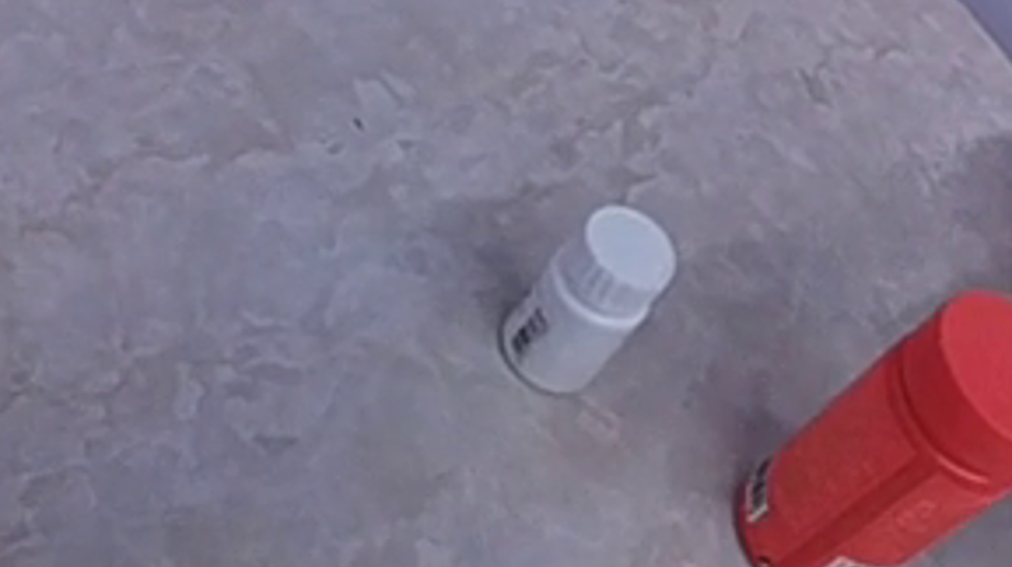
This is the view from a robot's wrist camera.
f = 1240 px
Looking at the small white bottle at (x=607, y=271) and the red bottle at (x=964, y=407), which would measure shorter in length if you took a ruler to it?
The small white bottle.
On the image's horizontal axis, does the red bottle at (x=964, y=407) fall left or right of the small white bottle at (x=607, y=271)?
Right.
The red bottle at (x=964, y=407) is the goal: which vertical direction on screen gets the small white bottle at (x=607, y=271) there?
Down.
